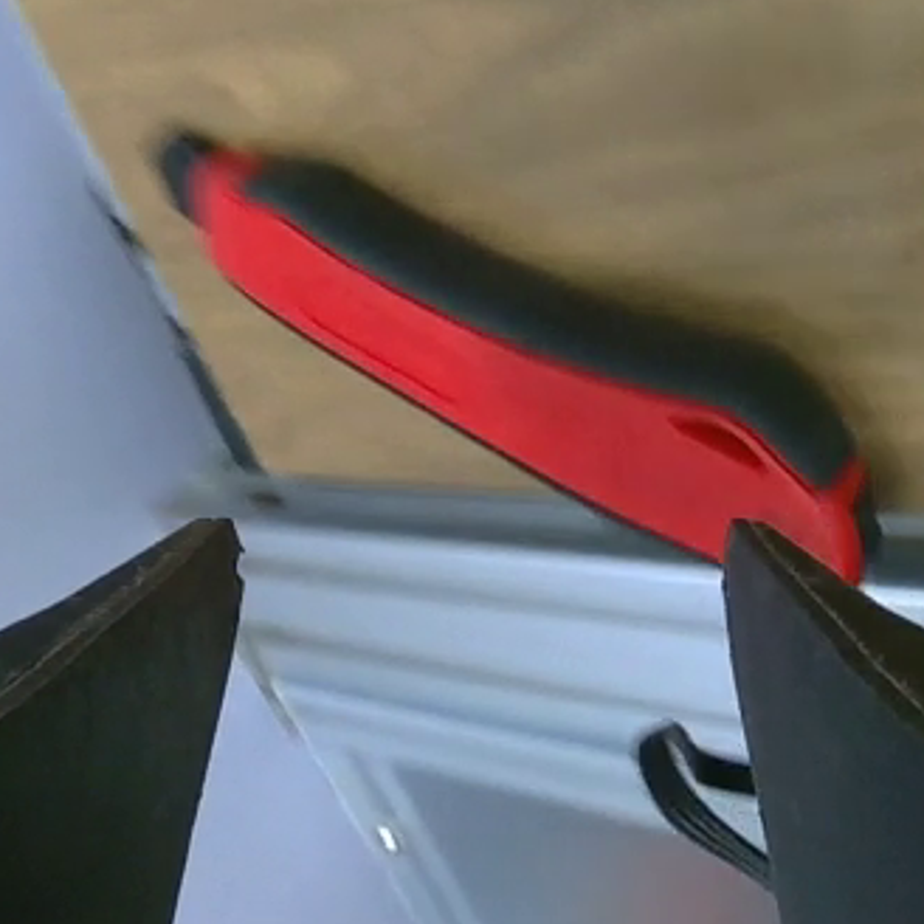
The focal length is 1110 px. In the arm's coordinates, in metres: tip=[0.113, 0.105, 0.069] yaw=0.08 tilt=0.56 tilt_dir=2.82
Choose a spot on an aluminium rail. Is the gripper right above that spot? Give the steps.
Aluminium rail: at (545, 640)
Where the gripper would land: (619, 366)
Offset right in the image ≈ -0.025 m
Offset up in the image ≈ -0.107 m
Image right, in the arm's axes = (cos(yaw), sin(yaw)) = (cos(0.08), sin(0.08)) = (0.997, 0.080)
Image up, in the arm's axes = (-sin(yaw), cos(yaw)) = (-0.080, 0.997)
Move = offset right * image right + offset up * image up = -0.025 * (0.997, 0.080) + (-0.107) * (-0.080, 0.997) = (-0.016, -0.109) m
Target = tip + move = (0.113, 0.105) + (-0.016, -0.109) = (0.097, -0.004) m
Length of the move = sqrt((-0.016)^2 + (-0.109)^2) = 0.110 m
Lined up (within 0.02 m)? 0.110 >= 0.02, so no
